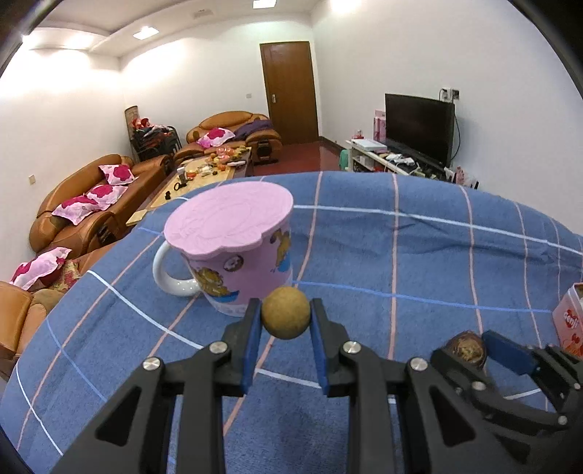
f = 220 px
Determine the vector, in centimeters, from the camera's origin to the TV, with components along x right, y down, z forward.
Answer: (97.1, -92.4, 122.1)
